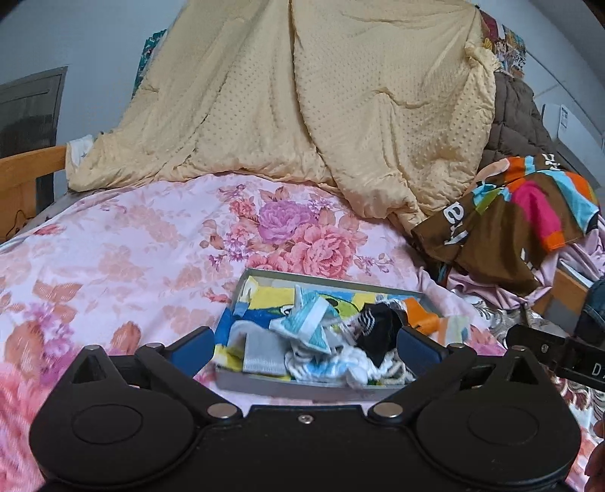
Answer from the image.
Judging by eye, the whole tray at (299,388) is 28.8 cm from the camera.
The camera's distance to the floral bed cover at (132,257) comes out to 36.7 cm.
Between the spot at (255,95) and the spot at (199,290), the object deeper in the scene is the spot at (255,95).
From where the picture was taken, the spot at (473,130) is about 62.7 cm away.
Seen from the camera, the spot at (194,211) lies at a depth of 54.9 cm.
The distance from the camera to the spot at (138,292) is 32.7 cm.
